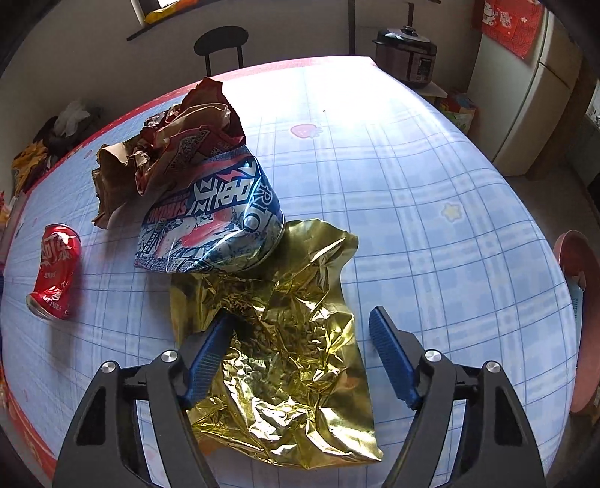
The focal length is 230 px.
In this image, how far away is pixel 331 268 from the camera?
0.376 feet

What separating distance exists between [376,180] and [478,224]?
8.4 cm

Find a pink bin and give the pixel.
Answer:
(579, 300)

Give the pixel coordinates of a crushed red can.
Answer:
(54, 270)

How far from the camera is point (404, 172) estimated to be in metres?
0.164

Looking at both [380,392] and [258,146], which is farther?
[258,146]

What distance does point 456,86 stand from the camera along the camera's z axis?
1.015 metres

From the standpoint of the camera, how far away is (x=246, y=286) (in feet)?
0.387

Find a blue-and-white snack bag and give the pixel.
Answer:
(214, 222)

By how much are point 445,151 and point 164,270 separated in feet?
0.735

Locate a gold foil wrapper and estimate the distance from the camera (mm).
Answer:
(285, 349), 103 mm

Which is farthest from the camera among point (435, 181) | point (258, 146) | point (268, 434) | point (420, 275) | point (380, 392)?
point (258, 146)

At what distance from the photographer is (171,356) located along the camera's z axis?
69 mm

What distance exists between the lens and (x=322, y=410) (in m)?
0.086

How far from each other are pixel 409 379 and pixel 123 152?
263 mm

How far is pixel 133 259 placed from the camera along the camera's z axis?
163 millimetres

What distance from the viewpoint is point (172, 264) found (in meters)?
0.112

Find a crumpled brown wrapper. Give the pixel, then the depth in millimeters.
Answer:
(169, 154), 142 millimeters

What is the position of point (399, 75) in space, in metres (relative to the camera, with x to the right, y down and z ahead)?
(0.434, -0.753, 0.717)

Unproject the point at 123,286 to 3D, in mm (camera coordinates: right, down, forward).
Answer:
(-150, 31, 153)

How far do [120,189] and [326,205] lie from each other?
18.5cm
